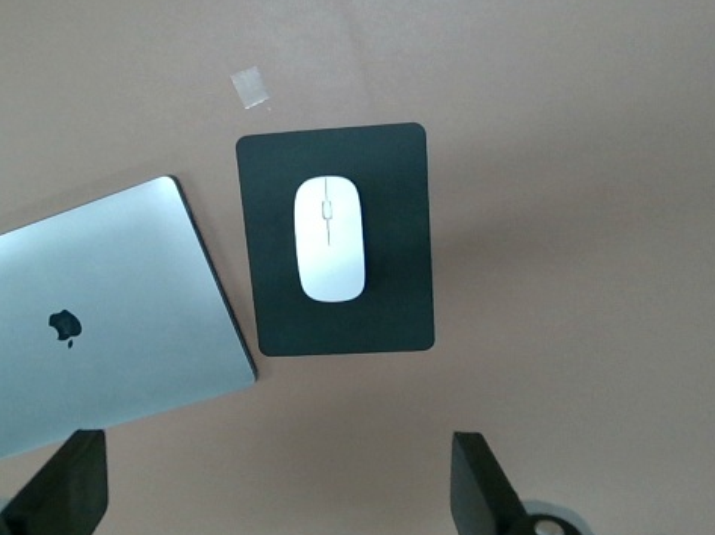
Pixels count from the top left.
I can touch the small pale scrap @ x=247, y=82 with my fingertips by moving 0.050 m left, 0.152 m up and 0.343 m forward.
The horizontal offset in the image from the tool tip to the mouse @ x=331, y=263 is 0.022 m right.
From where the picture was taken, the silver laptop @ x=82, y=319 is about 0.546 m away.
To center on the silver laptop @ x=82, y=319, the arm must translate left.
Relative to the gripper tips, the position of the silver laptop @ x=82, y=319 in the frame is higher.
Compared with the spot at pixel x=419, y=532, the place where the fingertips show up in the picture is higher.
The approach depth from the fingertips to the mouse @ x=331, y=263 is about 0.348 m.
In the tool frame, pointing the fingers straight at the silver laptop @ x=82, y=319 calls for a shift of 0.210 m left and 0.060 m down.
